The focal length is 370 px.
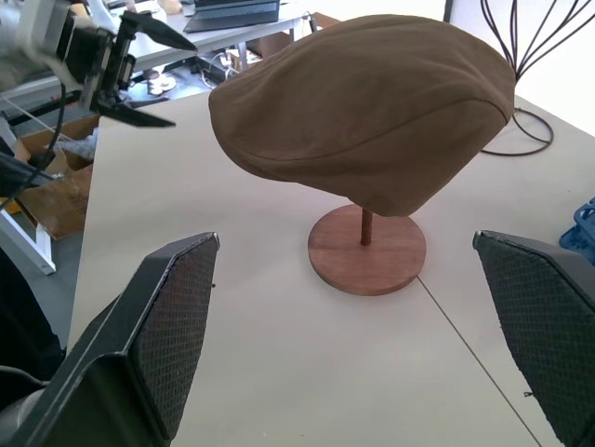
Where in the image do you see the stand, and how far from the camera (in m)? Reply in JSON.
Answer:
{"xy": [367, 250], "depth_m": 0.449}

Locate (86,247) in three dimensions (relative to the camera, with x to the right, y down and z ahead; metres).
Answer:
(-0.289, 0.033, 0.512)

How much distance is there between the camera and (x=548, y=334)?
0.241 feet

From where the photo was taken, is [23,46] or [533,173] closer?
[23,46]

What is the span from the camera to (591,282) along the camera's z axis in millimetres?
68

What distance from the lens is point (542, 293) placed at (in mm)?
75

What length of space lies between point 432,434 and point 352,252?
206mm

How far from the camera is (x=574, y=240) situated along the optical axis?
1.360 ft

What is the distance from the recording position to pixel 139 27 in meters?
0.363

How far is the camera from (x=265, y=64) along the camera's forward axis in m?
0.318

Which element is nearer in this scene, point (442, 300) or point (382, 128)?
point (382, 128)

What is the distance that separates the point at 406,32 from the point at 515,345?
0.867 ft

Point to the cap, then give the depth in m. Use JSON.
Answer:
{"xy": [372, 112], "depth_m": 0.256}

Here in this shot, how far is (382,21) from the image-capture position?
291mm

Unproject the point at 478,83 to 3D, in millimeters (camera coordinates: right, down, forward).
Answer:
(128, -96, 249)

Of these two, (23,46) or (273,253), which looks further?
(273,253)

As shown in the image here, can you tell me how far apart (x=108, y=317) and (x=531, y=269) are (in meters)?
0.085

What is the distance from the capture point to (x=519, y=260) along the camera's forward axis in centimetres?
8.4

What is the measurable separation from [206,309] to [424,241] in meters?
0.403
